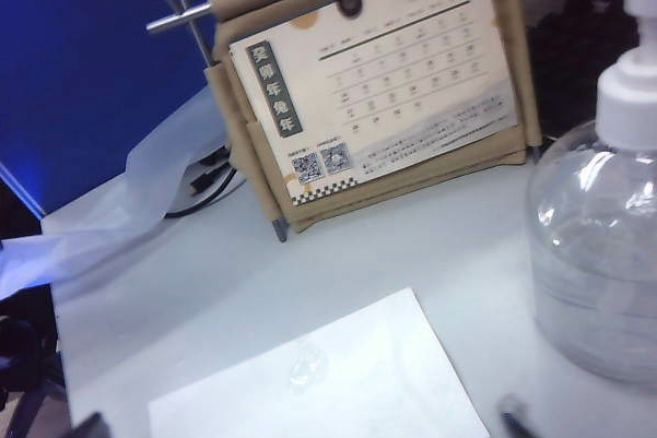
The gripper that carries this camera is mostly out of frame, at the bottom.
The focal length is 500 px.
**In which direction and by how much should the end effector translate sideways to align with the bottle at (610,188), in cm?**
9.9 cm to the right or so.

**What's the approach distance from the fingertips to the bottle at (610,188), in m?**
0.096 m forward.

